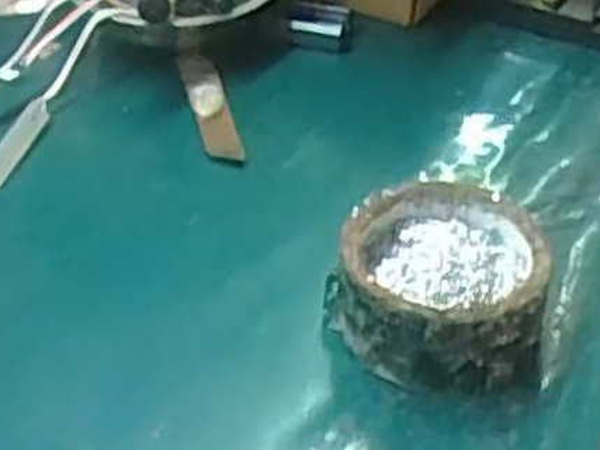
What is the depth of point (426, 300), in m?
0.416
